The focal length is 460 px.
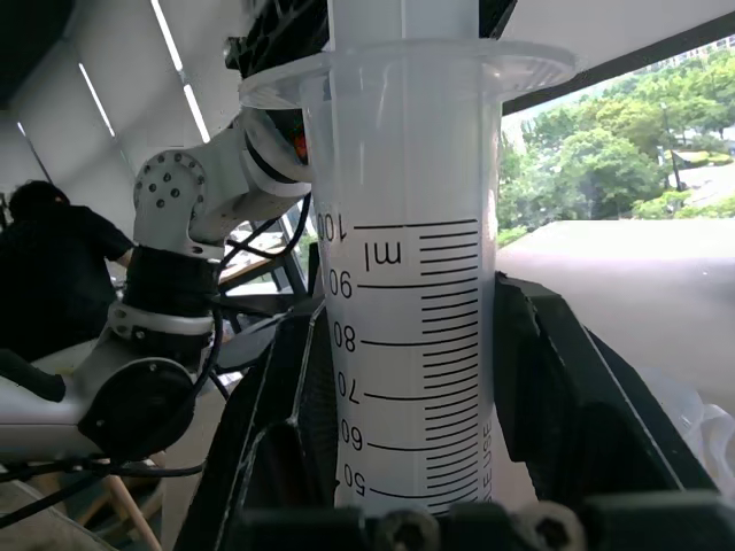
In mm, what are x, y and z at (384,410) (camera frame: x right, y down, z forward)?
(5, 25, 83)

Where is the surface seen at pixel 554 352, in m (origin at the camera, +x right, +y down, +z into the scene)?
(0.028, 0.011, 0.065)

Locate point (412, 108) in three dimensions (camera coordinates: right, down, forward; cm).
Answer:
(0.9, -2.7, 7.2)

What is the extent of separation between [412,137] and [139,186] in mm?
271

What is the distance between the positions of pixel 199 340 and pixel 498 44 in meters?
0.29

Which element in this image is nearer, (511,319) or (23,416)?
(511,319)

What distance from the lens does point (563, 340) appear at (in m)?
0.07

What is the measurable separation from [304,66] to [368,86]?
12 mm

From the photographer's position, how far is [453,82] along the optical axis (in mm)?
72

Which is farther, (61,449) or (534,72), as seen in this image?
(61,449)

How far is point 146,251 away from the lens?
11.52 inches

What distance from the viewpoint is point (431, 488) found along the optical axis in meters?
0.09

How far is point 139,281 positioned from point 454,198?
0.27 meters

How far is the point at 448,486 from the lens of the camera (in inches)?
3.47

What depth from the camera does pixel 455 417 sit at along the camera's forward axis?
8.4cm

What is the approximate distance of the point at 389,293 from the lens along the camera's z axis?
0.08 m

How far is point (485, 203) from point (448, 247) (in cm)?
1.0

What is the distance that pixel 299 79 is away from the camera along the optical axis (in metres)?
0.08

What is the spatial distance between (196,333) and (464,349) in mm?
268

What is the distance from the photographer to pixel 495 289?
87 mm
